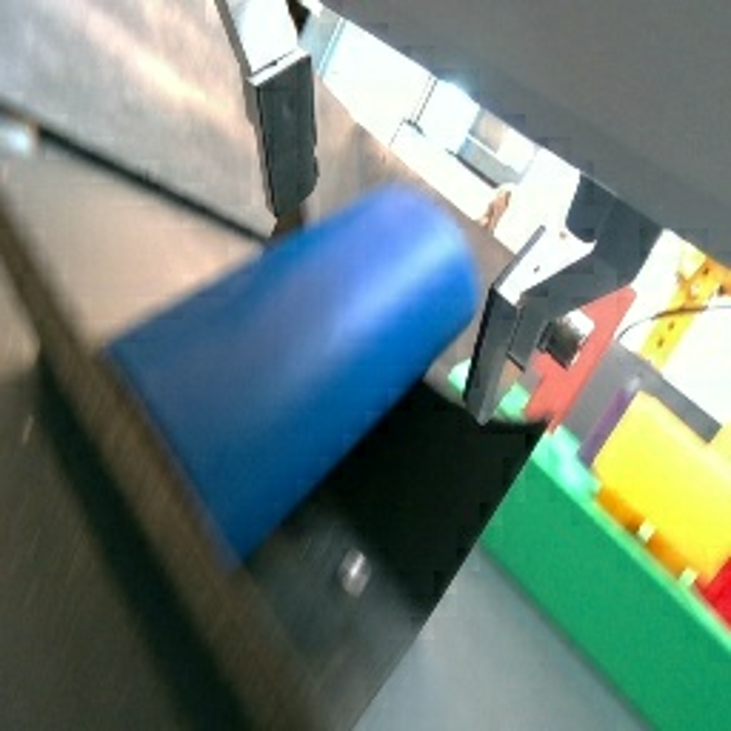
Q1. Give the depth of the dark fixture at pixel (429, 501) relative to the camera. I need it in inches. No need to be exact. Just the number.
A1. 6

Q2. does the camera sit more than 230 in from pixel (349, 47)
Return a boolean.
A2. False

Q3. is pixel (475, 149) nearer to camera compared to pixel (272, 141)
Return a boolean.
A3. False

Q4. How far is pixel (295, 141) from where the picture was taken? I need it in inches. No need to be exact. Just the number.
A4. 6

Q5. depth of pixel (112, 312)
I need it in inches. No need to be exact. Just the number.
A5. 7

Q6. I'm trying to figure out if pixel (181, 318) or pixel (701, 358) is closer to the camera. Which?
A6. pixel (181, 318)

